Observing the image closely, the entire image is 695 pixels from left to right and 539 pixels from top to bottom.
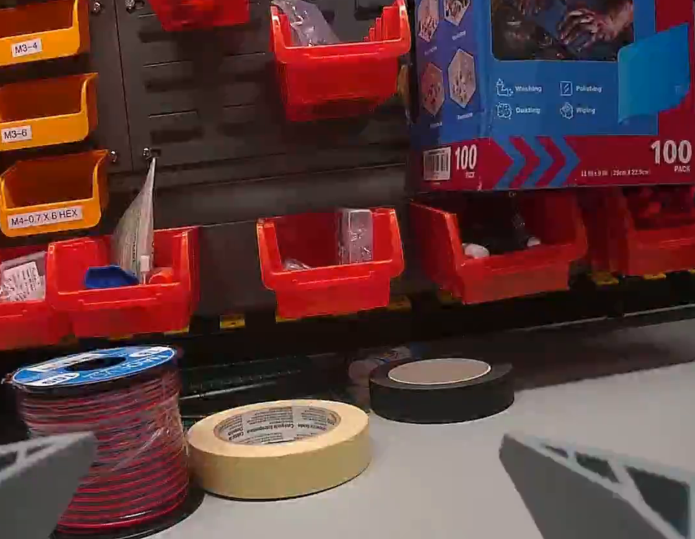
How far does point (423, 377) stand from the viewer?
49.1 cm

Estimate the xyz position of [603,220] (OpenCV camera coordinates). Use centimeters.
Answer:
(20.6, -3.9, 50.9)

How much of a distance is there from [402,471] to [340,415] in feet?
0.185

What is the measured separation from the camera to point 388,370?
515 millimetres

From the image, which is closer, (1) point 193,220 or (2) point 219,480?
(2) point 219,480

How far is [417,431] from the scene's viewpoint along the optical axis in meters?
0.438

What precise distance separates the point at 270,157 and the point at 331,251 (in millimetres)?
118

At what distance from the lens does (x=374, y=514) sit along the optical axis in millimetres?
321

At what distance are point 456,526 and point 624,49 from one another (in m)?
0.350

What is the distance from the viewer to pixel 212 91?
616 millimetres

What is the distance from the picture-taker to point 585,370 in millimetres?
545

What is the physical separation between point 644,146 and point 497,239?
126 millimetres

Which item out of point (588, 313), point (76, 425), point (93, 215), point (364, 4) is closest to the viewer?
point (76, 425)

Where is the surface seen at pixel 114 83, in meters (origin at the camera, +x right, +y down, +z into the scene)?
(-0.230, -0.186, 0.603)

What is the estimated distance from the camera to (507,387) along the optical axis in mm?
469

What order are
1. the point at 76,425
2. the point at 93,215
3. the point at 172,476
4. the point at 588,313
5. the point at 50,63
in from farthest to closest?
the point at 588,313, the point at 50,63, the point at 93,215, the point at 172,476, the point at 76,425

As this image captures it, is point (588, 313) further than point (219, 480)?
Yes

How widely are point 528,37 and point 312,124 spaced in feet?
0.836

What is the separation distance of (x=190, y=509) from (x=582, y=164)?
1.142ft

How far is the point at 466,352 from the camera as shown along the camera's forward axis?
653mm

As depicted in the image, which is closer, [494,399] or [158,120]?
[494,399]

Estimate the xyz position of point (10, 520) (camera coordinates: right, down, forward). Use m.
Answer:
(-0.048, 0.036, 0.083)

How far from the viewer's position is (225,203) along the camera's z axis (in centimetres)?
62.9
